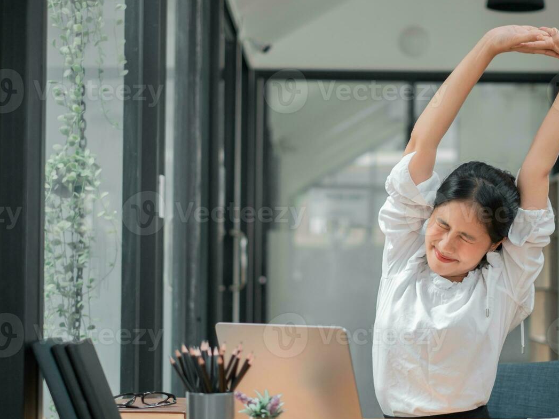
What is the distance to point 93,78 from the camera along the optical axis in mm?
2261

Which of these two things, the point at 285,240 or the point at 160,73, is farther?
the point at 285,240

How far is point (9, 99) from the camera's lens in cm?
146

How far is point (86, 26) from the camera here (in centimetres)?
220

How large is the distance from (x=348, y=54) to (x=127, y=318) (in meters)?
3.78

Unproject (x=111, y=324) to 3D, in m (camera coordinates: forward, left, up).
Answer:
(2.38, 0.48, -0.33)

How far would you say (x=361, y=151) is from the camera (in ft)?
19.5

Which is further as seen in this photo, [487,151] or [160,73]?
[487,151]

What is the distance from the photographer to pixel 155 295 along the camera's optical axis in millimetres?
2614

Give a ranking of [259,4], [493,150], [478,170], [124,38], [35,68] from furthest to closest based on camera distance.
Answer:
[493,150] → [259,4] → [124,38] → [478,170] → [35,68]

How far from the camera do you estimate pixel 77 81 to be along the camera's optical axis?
2138 millimetres

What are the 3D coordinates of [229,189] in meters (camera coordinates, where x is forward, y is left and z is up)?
(4.78, 0.29, 0.11)

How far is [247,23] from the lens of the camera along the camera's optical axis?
5137 mm

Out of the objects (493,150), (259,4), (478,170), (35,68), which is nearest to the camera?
(35,68)

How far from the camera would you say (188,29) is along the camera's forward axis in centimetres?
344

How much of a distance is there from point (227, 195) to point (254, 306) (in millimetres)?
1356

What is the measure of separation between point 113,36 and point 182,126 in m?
0.95

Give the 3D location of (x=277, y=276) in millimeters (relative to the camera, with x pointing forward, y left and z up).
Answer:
(5936, 15, -481)

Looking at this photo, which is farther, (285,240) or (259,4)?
(285,240)

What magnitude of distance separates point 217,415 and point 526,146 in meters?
4.83

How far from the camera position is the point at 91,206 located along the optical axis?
220cm

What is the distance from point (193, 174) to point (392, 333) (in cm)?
184

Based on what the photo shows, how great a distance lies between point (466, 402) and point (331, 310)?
4.13 meters
